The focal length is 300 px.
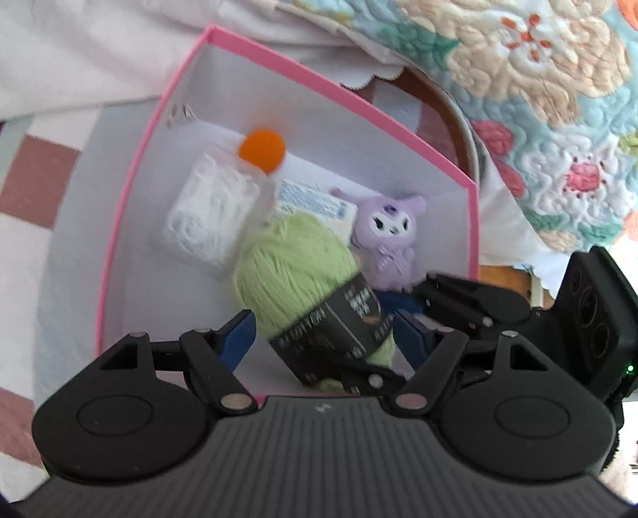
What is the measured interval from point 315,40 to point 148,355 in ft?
0.863

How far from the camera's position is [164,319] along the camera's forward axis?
0.198m

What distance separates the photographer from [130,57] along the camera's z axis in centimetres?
15.6

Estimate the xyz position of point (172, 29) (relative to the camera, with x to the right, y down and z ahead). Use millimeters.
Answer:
(-115, -168, 160)

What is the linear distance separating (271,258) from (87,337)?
156mm

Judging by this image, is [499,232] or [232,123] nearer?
[232,123]

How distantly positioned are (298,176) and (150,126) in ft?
0.579

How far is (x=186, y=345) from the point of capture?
3.27 inches

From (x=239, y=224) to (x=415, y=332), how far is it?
15.4 cm

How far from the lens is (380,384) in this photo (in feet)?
0.435

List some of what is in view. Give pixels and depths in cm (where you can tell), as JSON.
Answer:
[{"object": "purple plush", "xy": [386, 238], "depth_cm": 28.9}, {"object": "floral quilt", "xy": [538, 80], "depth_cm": 14.6}, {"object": "pink-and-white checked cloth", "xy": [31, 179]}, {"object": "white printed packet", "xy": [314, 203], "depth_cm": 25.5}]

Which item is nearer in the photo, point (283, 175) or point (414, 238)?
point (283, 175)

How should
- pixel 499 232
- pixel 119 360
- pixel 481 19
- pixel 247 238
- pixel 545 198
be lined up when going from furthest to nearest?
pixel 499 232
pixel 545 198
pixel 247 238
pixel 481 19
pixel 119 360

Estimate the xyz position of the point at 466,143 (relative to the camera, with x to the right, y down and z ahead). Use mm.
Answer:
(145, -104, 259)

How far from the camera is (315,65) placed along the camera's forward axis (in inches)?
10.30

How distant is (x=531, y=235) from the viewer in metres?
0.309

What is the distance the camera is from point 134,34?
0.467ft

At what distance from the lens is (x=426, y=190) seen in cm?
30.1
